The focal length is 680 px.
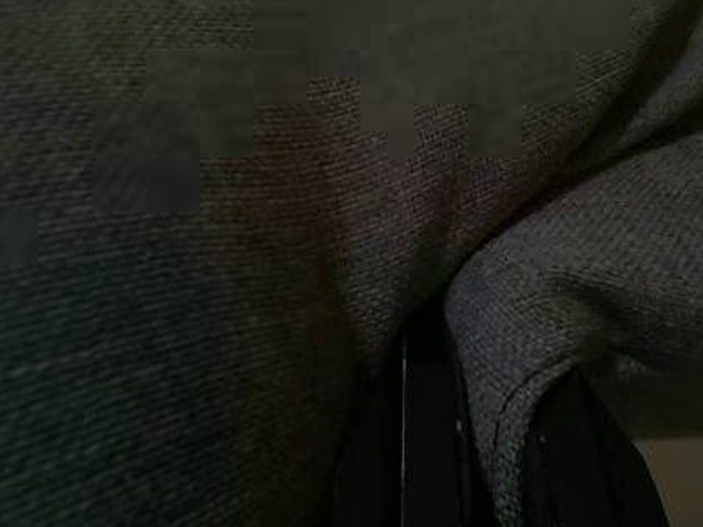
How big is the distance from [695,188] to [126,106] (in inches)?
2.84

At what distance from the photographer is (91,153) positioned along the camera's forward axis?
0.212 feet

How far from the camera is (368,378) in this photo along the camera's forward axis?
0.286 ft

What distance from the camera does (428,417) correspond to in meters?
0.075

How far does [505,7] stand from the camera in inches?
3.85

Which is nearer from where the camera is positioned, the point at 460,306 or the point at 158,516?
the point at 158,516

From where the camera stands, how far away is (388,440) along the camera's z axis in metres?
0.074

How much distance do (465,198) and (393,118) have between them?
0.014m

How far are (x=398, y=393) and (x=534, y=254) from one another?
24mm

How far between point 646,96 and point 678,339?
0.036 meters

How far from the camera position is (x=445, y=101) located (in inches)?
3.41

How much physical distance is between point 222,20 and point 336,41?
0.016 meters

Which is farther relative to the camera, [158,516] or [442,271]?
[442,271]

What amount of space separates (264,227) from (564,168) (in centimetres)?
4.4

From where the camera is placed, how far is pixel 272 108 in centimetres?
7.9

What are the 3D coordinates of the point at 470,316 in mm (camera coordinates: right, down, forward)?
(15, 6, 84)

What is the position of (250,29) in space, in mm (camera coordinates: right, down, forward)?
(-12, -28, 81)

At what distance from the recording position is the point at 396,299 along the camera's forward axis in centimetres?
8.5

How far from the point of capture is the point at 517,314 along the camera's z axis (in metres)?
0.079

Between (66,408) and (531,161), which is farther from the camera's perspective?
(531,161)

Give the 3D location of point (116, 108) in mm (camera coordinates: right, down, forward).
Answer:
(-22, -15, 67)
